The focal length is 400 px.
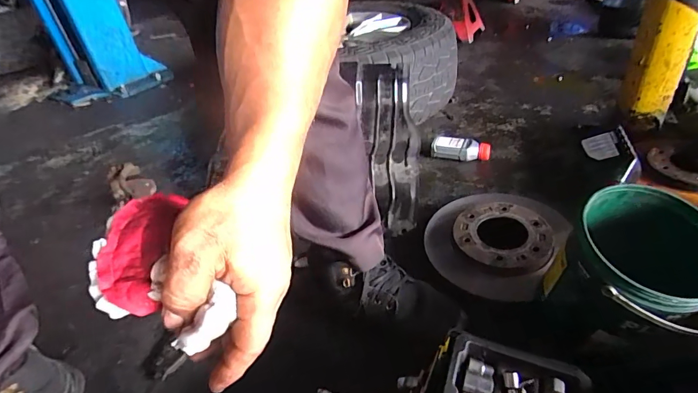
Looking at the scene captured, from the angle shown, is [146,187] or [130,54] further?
[130,54]

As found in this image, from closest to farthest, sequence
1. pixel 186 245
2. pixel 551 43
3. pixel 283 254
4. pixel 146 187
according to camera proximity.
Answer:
pixel 186 245 < pixel 283 254 < pixel 146 187 < pixel 551 43

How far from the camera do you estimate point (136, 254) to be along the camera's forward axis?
30.9cm

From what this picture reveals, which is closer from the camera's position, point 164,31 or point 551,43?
point 551,43

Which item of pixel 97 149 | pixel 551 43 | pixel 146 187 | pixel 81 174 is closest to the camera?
pixel 146 187

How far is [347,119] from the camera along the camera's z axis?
1.649 ft

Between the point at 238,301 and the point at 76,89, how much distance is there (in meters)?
1.92

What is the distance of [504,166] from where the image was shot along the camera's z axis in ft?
3.29

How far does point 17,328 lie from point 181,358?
20.7 centimetres

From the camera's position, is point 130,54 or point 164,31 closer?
point 130,54

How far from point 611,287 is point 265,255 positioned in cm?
39.0

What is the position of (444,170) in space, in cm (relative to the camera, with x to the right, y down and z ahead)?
(25.1, -6.7, 101.7)

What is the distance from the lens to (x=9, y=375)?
0.52 metres

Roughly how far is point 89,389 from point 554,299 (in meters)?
0.72

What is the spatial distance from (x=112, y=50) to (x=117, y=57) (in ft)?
0.10

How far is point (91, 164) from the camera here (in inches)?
51.77

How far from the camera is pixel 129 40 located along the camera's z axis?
1.79 m

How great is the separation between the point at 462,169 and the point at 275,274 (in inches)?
31.48

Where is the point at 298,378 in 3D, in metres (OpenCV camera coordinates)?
(-0.071, 0.260, 0.576)

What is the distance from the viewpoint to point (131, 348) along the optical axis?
696 mm

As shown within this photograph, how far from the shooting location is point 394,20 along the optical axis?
1.40 m

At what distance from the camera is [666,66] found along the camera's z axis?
0.90 meters

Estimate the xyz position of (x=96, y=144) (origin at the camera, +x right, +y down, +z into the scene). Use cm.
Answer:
(-83.0, -17.2, 140.9)
